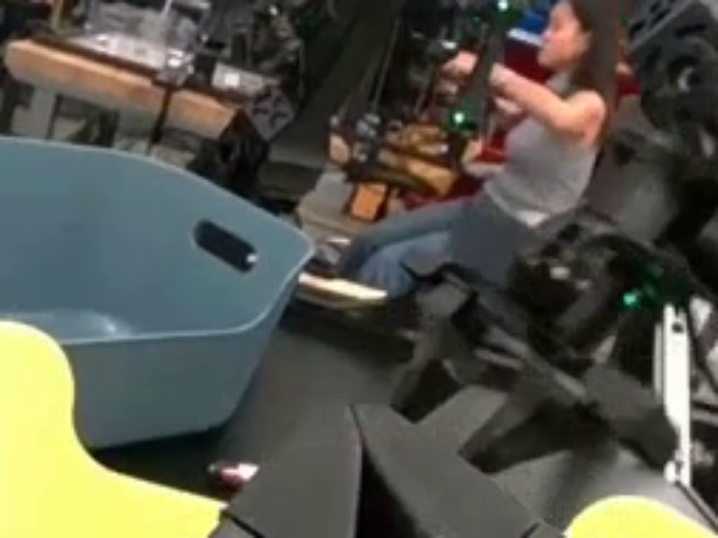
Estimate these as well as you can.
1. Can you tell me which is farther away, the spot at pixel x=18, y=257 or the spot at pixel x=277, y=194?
spot at pixel x=277, y=194
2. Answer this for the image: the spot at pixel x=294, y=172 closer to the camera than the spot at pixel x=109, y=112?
Yes.
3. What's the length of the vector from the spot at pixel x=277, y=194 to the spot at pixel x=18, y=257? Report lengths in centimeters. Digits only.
22.3
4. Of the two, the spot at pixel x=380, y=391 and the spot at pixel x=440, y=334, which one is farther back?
spot at pixel x=380, y=391
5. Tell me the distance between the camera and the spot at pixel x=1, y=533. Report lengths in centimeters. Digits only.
30.3
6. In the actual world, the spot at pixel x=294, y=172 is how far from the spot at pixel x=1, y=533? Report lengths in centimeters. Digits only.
47.1
